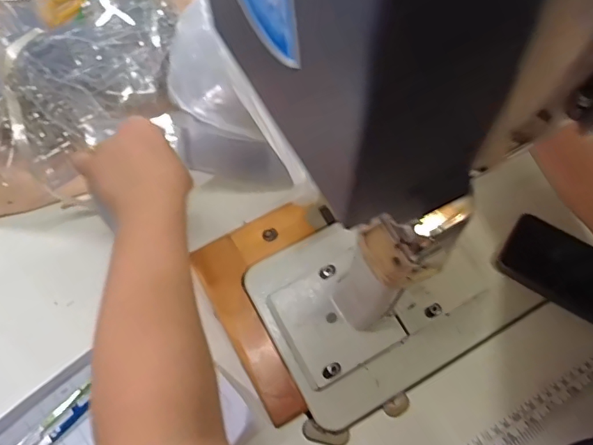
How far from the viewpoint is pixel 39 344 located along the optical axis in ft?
1.651

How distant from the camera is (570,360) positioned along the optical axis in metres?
0.441

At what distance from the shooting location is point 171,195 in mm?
396

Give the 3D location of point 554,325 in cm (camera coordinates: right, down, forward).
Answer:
(25.4, 10.1, 46.0)

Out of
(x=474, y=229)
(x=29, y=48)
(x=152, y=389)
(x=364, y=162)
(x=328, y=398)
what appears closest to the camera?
(x=364, y=162)

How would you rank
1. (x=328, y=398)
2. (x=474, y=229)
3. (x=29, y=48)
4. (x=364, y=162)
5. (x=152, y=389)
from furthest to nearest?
(x=29, y=48) → (x=474, y=229) → (x=328, y=398) → (x=152, y=389) → (x=364, y=162)

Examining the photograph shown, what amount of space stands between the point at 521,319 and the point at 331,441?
0.216 metres

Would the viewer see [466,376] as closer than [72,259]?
Yes

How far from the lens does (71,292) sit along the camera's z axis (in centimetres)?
52.9

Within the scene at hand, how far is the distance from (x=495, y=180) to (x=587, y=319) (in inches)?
6.75

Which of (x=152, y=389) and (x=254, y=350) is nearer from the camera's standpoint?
(x=152, y=389)

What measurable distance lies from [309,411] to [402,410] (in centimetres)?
8.3

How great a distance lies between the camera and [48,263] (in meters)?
0.547

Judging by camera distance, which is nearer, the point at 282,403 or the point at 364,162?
the point at 364,162

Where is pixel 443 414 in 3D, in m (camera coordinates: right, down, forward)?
(0.132, 0.171, 0.426)

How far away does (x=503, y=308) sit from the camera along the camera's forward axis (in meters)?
0.469

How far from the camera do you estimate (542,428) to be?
1.351ft

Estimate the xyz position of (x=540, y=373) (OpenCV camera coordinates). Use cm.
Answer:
(22.7, 14.0, 43.7)

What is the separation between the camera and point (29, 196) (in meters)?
0.600

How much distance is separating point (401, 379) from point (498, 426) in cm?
9.1

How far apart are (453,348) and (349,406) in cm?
11.3

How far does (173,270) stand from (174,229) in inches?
1.48

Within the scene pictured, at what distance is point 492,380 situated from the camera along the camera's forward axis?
437mm
